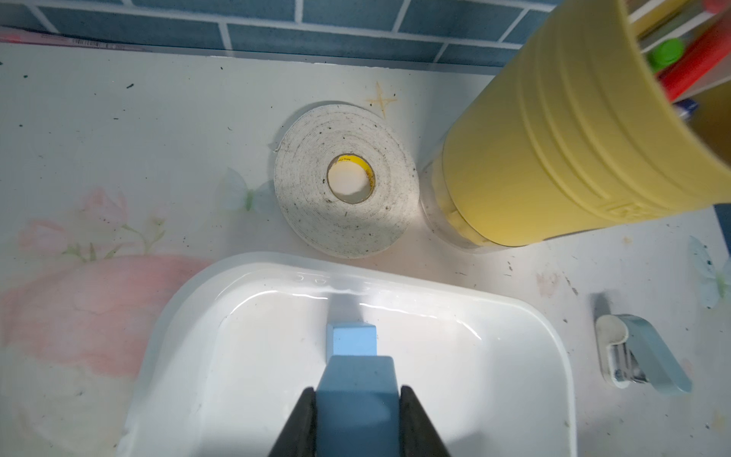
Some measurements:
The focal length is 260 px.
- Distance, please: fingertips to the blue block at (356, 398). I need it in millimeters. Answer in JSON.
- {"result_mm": 14}
